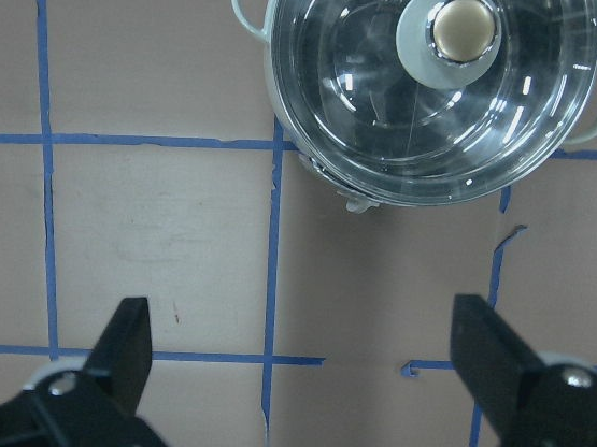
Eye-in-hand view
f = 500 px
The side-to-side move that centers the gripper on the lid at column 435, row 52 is 9.1 centimetres right.
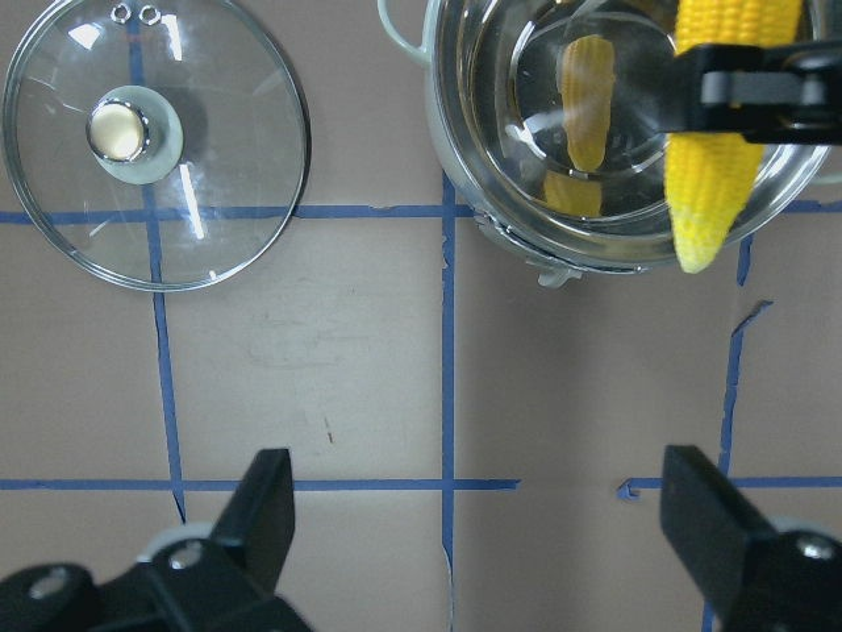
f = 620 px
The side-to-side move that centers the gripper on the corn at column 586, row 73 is 9.0 centimetres right.
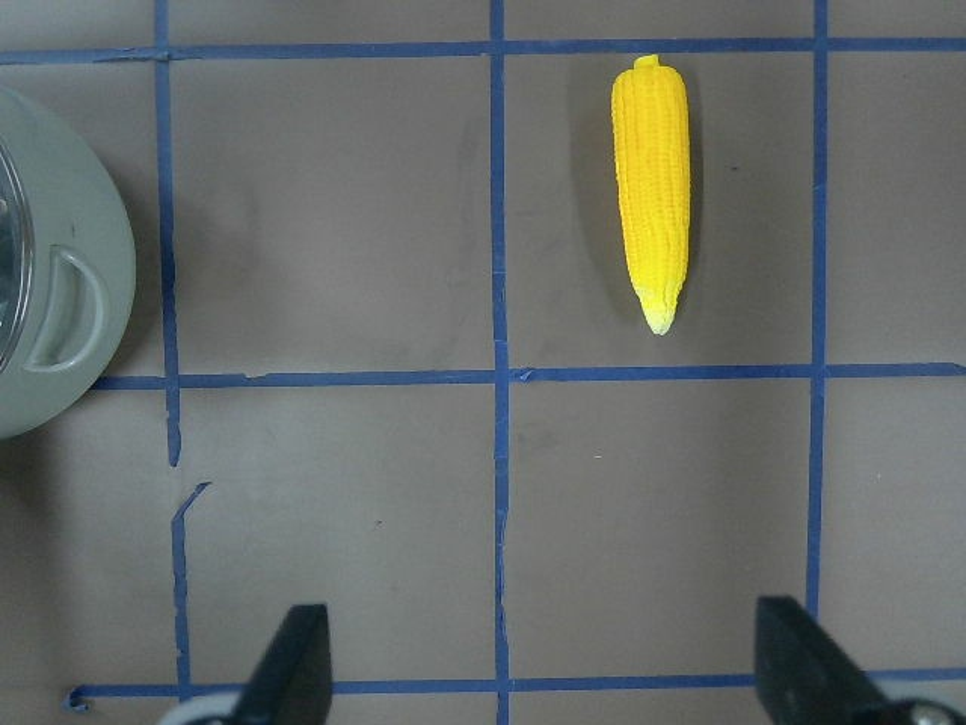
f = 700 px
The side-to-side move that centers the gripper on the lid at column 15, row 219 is 26.8 centimetres left.
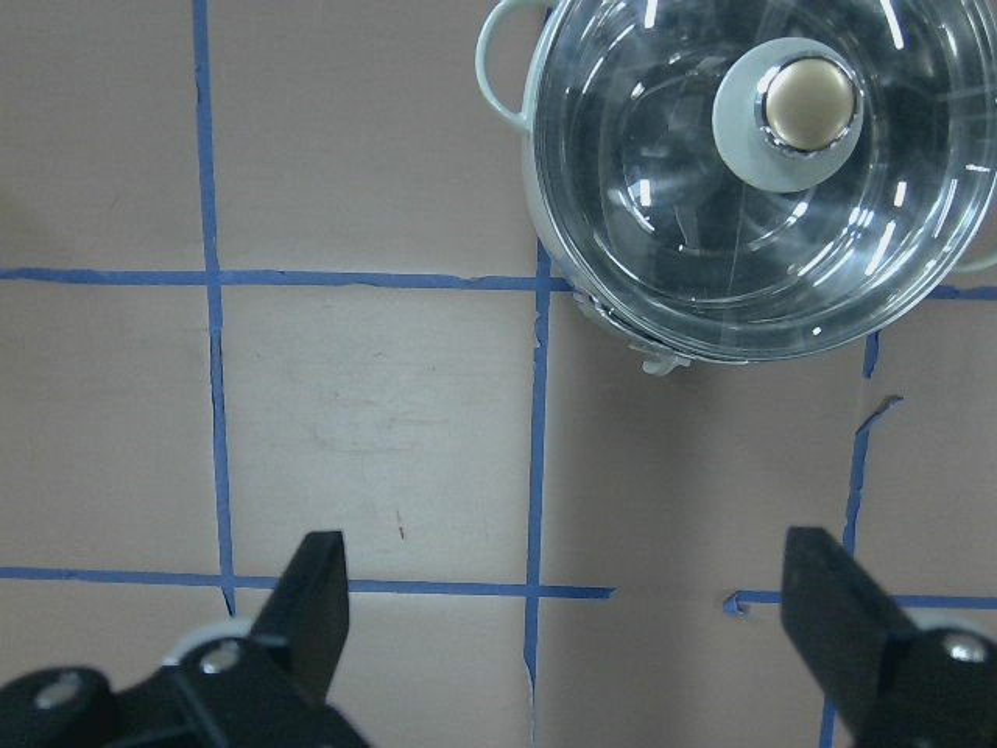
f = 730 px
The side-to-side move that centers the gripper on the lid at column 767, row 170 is 10.1 centimetres right.
